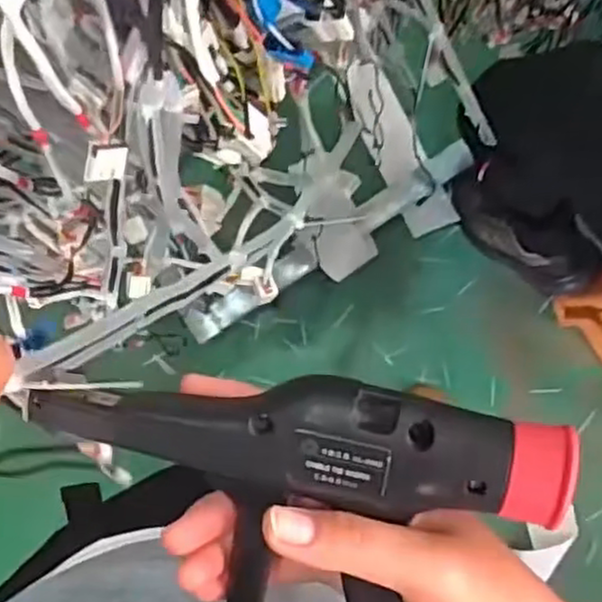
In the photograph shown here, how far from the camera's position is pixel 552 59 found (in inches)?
43.50

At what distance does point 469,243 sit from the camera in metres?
1.334

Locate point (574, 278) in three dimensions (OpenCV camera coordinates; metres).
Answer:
(0.438, -0.031, 1.190)

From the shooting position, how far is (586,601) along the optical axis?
1294 millimetres

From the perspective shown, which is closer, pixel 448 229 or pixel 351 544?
pixel 351 544

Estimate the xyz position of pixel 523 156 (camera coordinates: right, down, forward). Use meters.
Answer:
(0.339, -0.216, 1.161)

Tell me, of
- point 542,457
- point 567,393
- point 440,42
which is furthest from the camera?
point 567,393

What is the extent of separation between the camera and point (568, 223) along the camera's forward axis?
110.2cm

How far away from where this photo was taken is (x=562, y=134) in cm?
109.9

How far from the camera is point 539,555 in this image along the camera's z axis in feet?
4.234

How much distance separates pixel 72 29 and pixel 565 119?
858 millimetres

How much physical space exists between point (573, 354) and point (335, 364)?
42.6 centimetres

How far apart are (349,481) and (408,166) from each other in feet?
3.481

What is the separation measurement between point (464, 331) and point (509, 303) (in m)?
0.098

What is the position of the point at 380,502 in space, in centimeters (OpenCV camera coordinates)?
(2.8, 7.0, 24.4)

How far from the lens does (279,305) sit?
52.26 inches

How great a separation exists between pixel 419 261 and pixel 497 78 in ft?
1.074

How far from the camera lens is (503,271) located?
4.394 feet

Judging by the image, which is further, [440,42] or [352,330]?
[352,330]

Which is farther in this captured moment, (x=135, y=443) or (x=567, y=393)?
(x=567, y=393)

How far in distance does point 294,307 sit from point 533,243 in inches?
16.55

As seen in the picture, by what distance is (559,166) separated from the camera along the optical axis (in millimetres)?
1107

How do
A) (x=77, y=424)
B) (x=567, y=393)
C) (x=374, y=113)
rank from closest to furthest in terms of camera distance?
(x=77, y=424) < (x=374, y=113) < (x=567, y=393)
